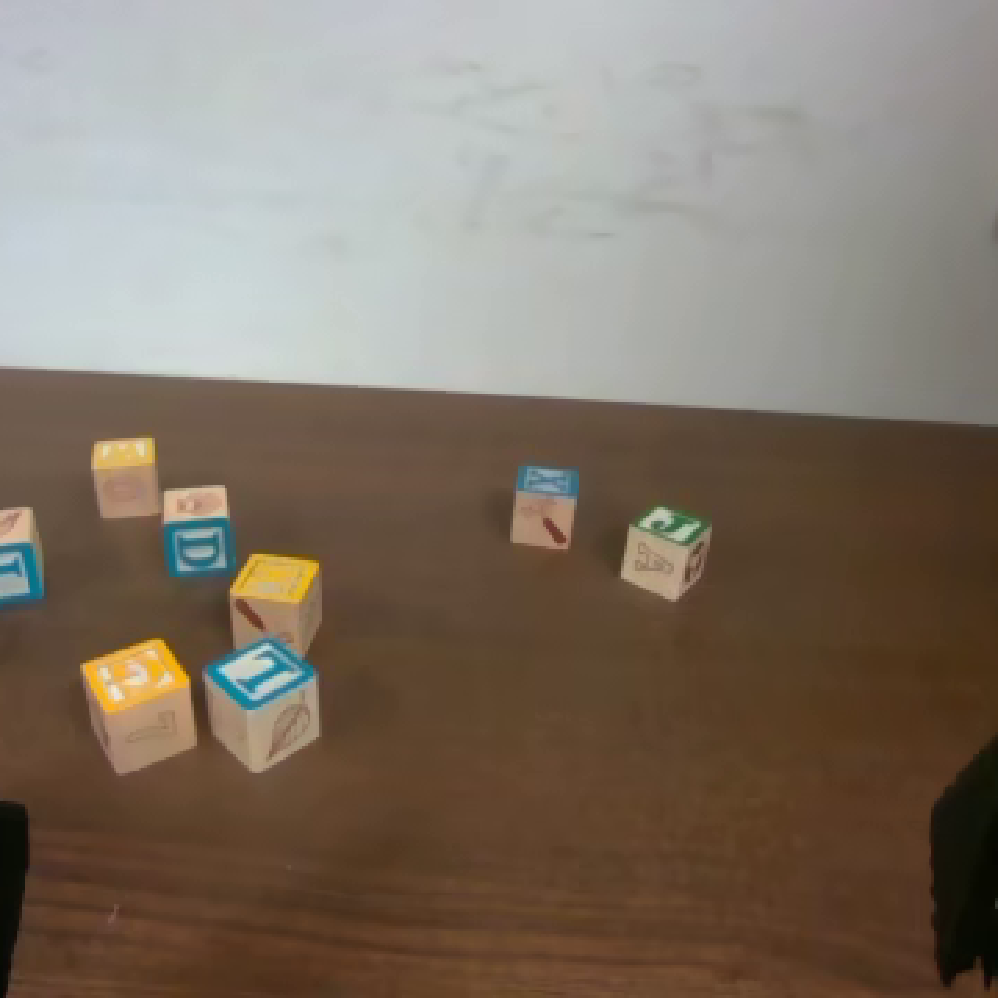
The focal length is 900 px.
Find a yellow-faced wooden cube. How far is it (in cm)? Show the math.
Location: (134, 680)
Opposite edges: (122, 652), (161, 759)
Size in the image = sqrt((161 - 122)^2 + (759 - 652)^2) = 114 px
Physical size ≈ 4.1 cm
Distance from the camera = focal length * physical size / size in the image = 900 * 4.1 / 114 = 32.4 cm
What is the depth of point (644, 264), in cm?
58.9
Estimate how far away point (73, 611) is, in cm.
40.3
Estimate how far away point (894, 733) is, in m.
0.356
